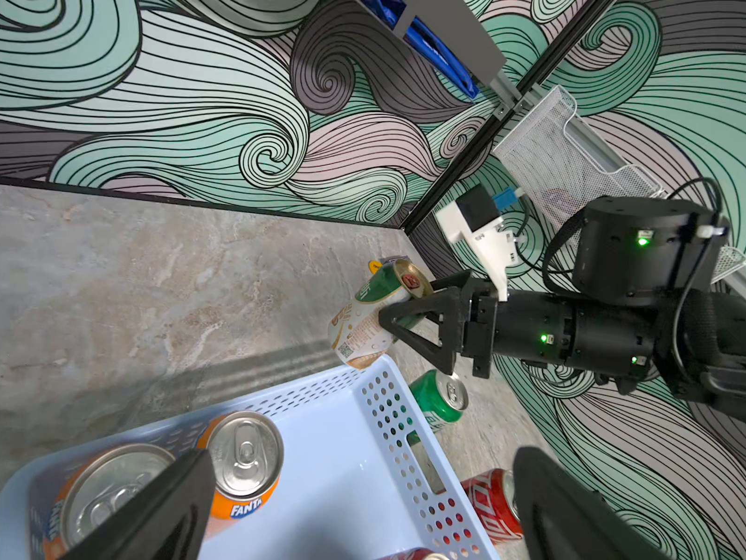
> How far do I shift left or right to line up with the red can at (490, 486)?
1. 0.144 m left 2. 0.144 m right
2.
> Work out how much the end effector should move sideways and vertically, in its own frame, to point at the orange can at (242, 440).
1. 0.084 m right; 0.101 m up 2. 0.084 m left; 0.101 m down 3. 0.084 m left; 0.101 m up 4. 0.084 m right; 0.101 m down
2.
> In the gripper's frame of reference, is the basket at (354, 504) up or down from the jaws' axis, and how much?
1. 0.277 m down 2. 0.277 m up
1.
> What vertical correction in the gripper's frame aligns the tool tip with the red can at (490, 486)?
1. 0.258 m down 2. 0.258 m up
1.
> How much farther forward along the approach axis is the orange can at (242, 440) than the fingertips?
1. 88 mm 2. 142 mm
1.
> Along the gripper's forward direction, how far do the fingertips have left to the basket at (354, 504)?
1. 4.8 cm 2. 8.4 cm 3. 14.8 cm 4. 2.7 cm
3.
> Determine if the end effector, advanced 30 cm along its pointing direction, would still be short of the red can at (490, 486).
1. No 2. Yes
1.
